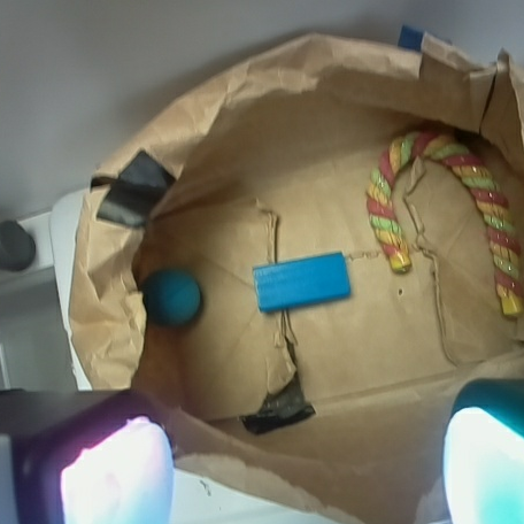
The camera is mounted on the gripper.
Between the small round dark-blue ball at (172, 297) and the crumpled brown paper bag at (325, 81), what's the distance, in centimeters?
16.4 centimeters.

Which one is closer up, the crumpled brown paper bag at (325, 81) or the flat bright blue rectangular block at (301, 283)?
The crumpled brown paper bag.

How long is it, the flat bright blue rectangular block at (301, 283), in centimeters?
6.4 centimeters.

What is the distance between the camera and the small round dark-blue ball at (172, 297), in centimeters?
25.4 centimeters.

